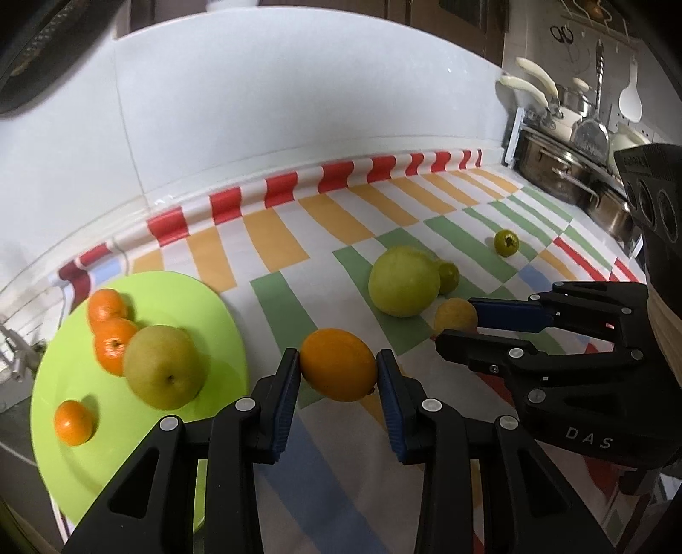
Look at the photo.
(1) Which one's nearer, the surface at (x=484, y=111) or the surface at (x=448, y=331)?
(A) the surface at (x=484, y=111)
(B) the surface at (x=448, y=331)
Solution: B
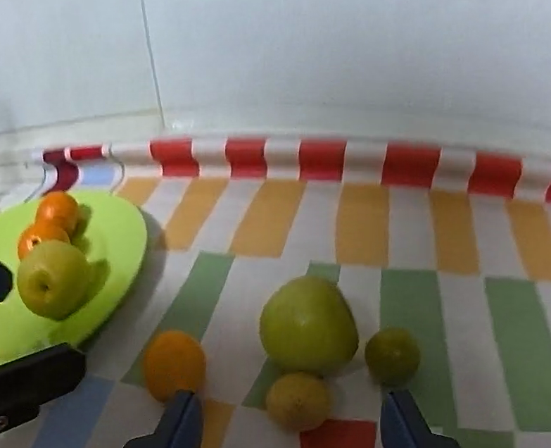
(2) Which one's nearer, the surface at (x=423, y=335) or the surface at (x=445, y=420)?
(A) the surface at (x=423, y=335)
(B) the surface at (x=445, y=420)
Solution: B
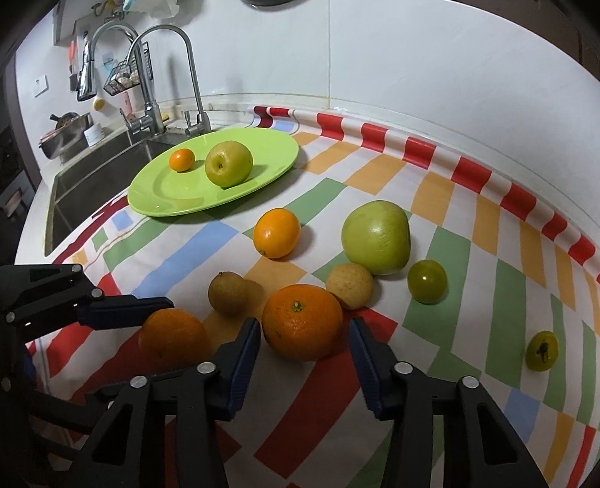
(3) Which one's nearer, the surface at (x=364, y=451) or the surface at (x=255, y=381)?
(A) the surface at (x=255, y=381)
(B) the surface at (x=364, y=451)
Solution: B
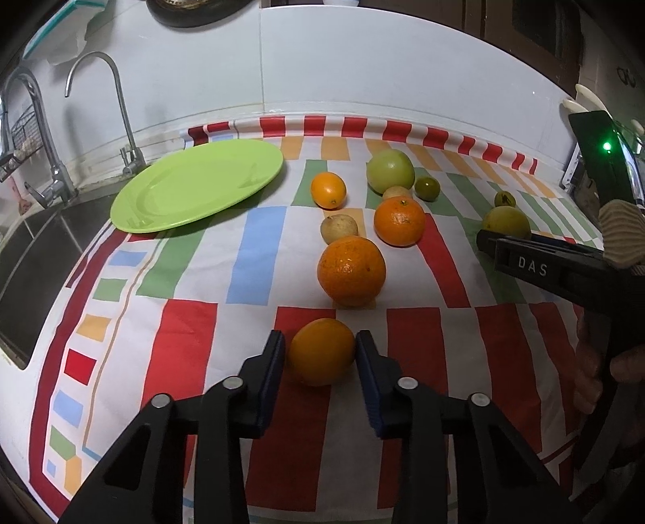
(4) Which one's nearer, the surface at (x=456, y=163) or the surface at (x=171, y=248)?
(A) the surface at (x=171, y=248)
(B) the surface at (x=456, y=163)
Solution: A
